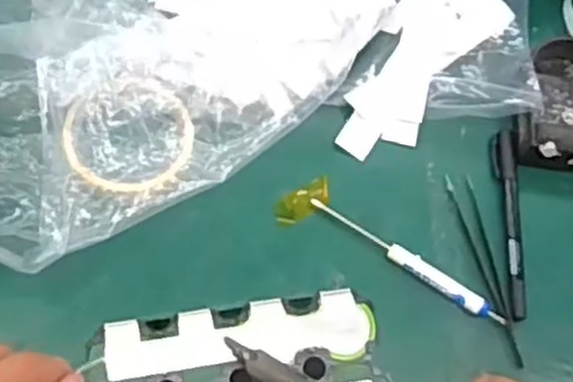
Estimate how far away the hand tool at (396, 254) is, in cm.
53.1
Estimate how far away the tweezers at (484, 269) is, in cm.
54.0
